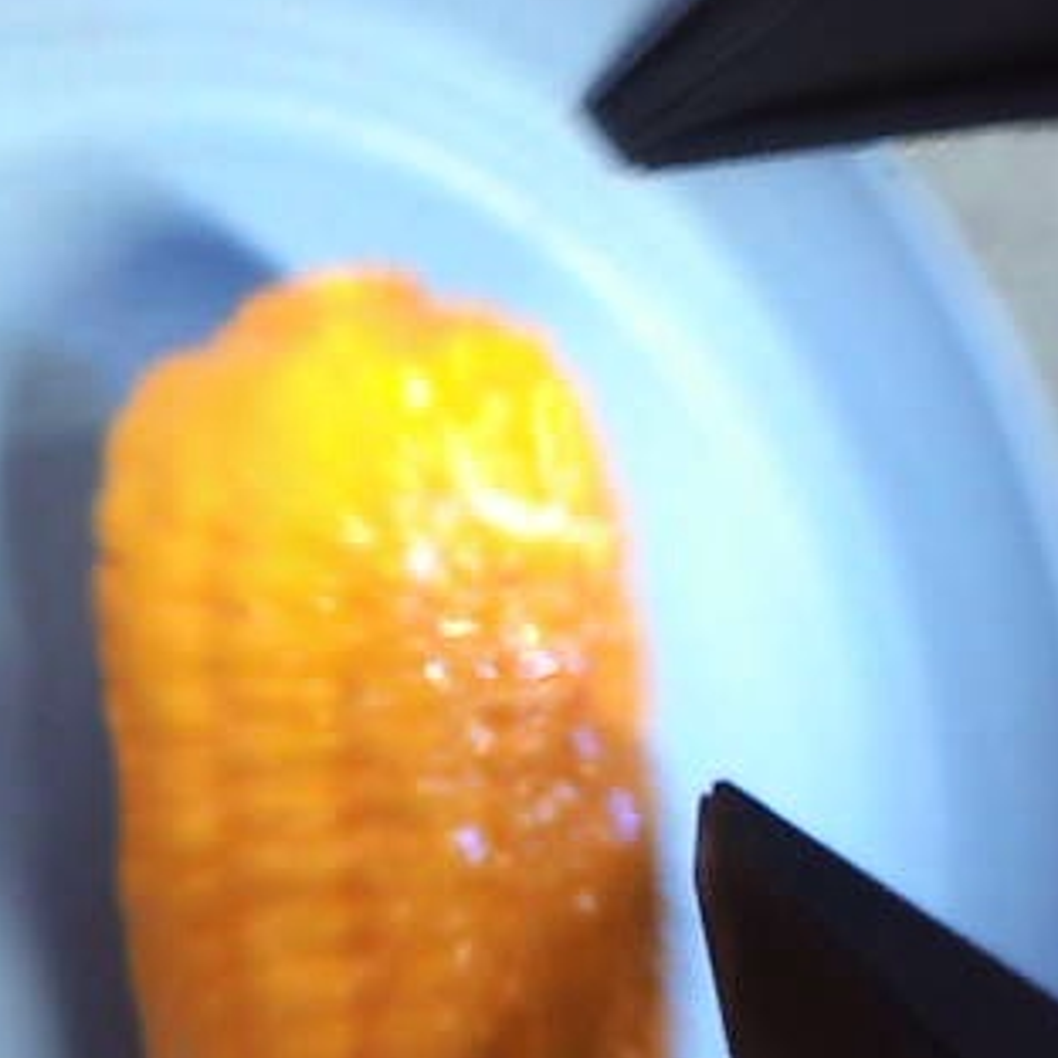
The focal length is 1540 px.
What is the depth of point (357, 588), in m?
0.129
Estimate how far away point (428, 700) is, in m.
0.128
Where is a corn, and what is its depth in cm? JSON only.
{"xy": [364, 612], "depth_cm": 12.9}
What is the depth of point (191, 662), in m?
0.133
